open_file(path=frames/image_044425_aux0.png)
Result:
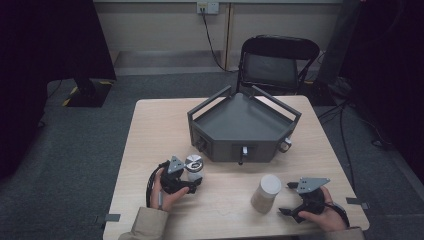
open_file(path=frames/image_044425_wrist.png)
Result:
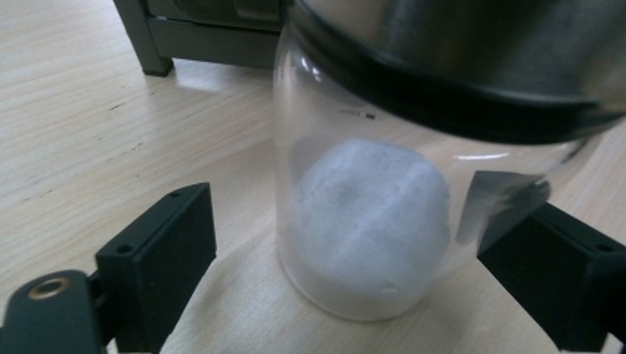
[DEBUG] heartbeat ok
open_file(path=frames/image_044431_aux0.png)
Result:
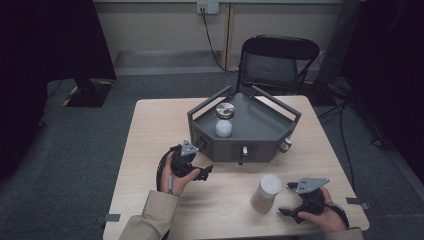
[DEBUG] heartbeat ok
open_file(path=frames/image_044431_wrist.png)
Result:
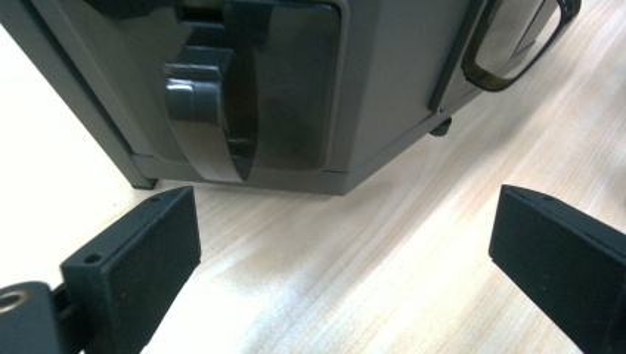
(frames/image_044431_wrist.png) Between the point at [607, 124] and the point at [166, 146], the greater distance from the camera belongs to the point at [607, 124].
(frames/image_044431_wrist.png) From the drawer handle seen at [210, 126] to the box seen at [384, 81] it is 63 millimeters.
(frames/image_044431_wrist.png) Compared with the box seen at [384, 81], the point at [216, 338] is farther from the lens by 20 millimeters.
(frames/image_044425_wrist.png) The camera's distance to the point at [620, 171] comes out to 141 millimeters.
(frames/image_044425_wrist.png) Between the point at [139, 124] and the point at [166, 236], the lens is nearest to the point at [166, 236].
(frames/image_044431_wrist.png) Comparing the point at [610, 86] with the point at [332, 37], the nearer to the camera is the point at [332, 37].
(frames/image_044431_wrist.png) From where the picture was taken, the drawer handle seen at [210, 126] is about 93 millimeters away.
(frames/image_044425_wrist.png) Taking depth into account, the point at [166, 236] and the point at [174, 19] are 113 millimeters apart.
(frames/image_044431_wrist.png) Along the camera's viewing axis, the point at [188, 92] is 91 millimeters out.
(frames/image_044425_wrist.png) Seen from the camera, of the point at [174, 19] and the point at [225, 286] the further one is the point at [174, 19].
